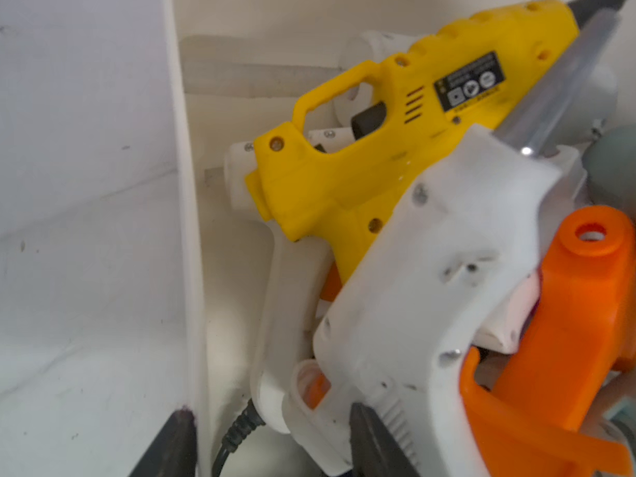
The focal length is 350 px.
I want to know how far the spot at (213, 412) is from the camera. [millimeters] 132 millimeters.
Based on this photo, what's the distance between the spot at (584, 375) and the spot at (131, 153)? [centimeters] 16 centimeters.
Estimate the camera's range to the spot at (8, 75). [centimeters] 11 centimeters.
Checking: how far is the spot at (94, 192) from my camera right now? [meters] 0.12 meters.
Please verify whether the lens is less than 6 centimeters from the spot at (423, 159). No.
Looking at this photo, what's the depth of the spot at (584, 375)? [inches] 4 inches.
